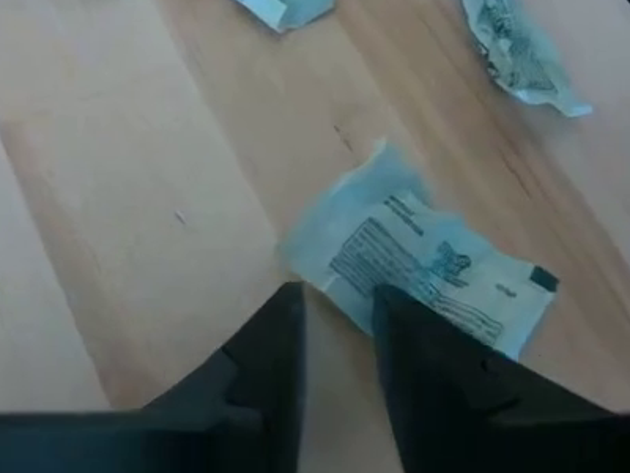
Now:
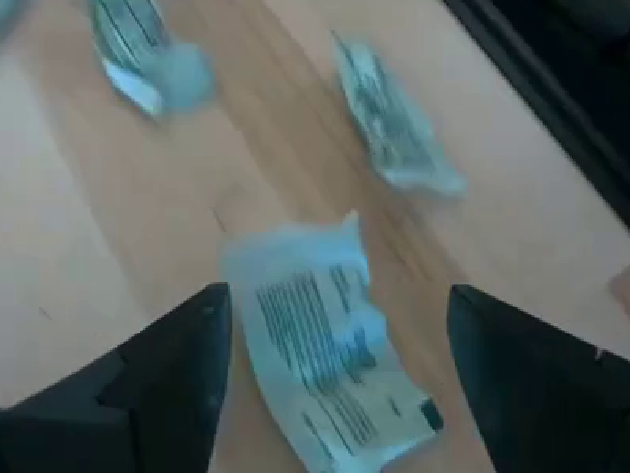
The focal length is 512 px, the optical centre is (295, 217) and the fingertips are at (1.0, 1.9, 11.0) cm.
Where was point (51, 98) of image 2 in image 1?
[175, 12]
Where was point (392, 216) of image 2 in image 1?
[511, 139]
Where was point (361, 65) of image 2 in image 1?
out of view
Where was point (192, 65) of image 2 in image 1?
out of view
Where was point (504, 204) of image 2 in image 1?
out of view
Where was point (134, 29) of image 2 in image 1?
out of view
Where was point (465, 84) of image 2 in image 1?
[589, 6]
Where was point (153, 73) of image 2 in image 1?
out of view
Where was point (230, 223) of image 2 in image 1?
[353, 139]
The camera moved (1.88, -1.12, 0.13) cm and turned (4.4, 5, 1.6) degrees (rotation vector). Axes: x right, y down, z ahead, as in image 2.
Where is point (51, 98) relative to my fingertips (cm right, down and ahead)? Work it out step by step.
Same point in image 1: (175, 12)
Lens distortion: small
With the camera's turn undone = (175, 12) rotated by (-4.4, -5, -1.6) degrees = (126, 56)
Parallax in x = 126 - 51 = 75 px
Pixels from centre = 126 - 295 = -169 px
Depth = (focal length · move right - pixels from centre · move ahead) / parallax = (512 · 1.88 - (-169) · 0.13) / 75 = (962.56 - (-21.97)) / 75 = 984.53 / 75 = 13.1 cm
Right of the camera = (x - centre x) · depth / focal length = (51 - 295) · 13.1 / 512 = -6.2 cm
Down from the camera = (y - centre y) · depth / focal length = (98 - 217) · 13.1 / 512 = -3.0 cm
From the fingertips = (right, down, depth) - fingertips = (-6.2, -3.0, 13.1) - (1.0, 1.9, 11.0) = (-7.2, -4.9, 2.1) cm
Between the fingers? no
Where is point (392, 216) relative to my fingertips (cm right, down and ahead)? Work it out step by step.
Same point in image 1: (511, 139)
Lens distortion: small
With the camera's turn undone = (511, 139) rotated by (-4.4, -5, -1.6) degrees = (457, 176)
Parallax in x = 457 - 392 = 65 px
Pixels from centre = 457 - 295 = 162 px
Depth = (focal length · move right - pixels from centre · move ahead) / parallax = (512 · 1.88 - 162 · 0.13) / 65 = (962.56 - 21.06) / 65 = 941.5 / 65 = 14.5 cm
Right of the camera = (x - centre x) · depth / focal length = (392 - 295) · 14.5 / 512 = 2.7 cm
Down from the camera = (y - centre y) · depth / focal length = (216 - 217) · 14.5 / 512 = 0.0 cm
From the fingertips = (right, down, depth) - fingertips = (2.7, 0.0, 14.5) - (1.0, 1.9, 11.0) = (1.7, -1.9, 3.5) cm
Between the fingers? no
